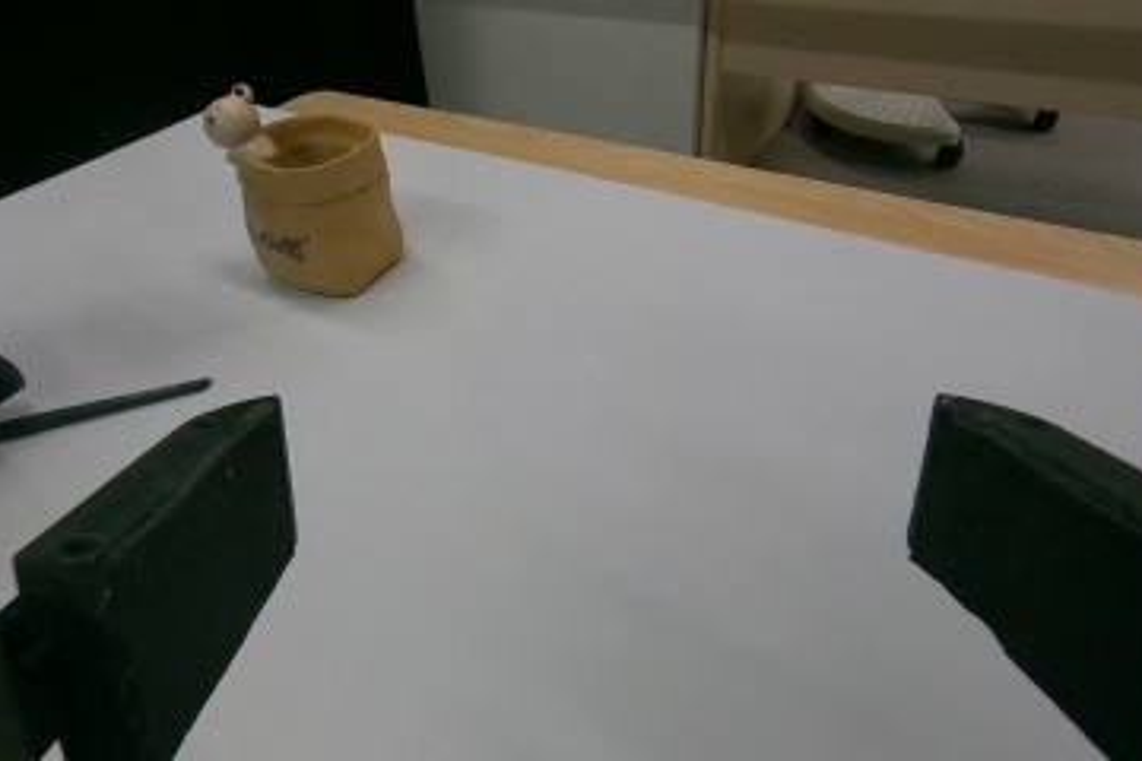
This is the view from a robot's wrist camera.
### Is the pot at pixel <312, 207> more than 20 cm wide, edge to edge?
Nope.

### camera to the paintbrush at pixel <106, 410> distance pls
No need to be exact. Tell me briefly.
32 cm, roughly.

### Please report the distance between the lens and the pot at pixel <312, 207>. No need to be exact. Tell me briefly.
About 34 cm.

